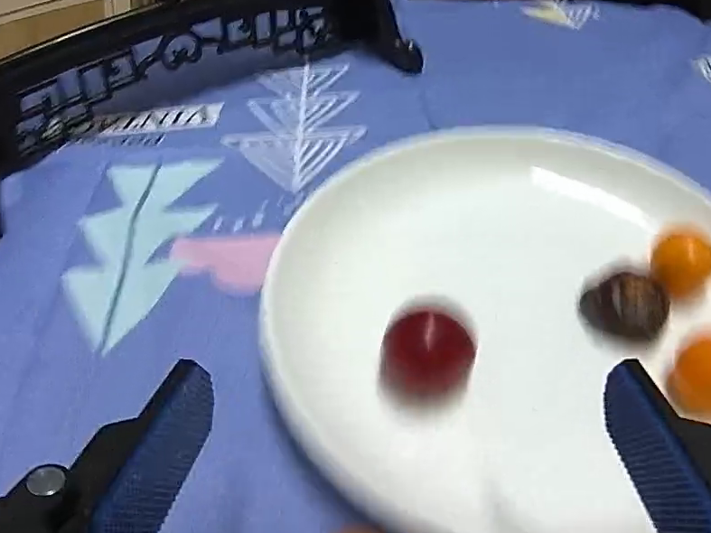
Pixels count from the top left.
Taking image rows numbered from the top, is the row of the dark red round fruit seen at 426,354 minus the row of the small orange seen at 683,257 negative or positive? Positive
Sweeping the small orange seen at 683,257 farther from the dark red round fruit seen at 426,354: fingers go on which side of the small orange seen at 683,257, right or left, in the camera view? Left
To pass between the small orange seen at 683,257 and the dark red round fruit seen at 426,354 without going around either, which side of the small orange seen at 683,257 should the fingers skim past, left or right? Left
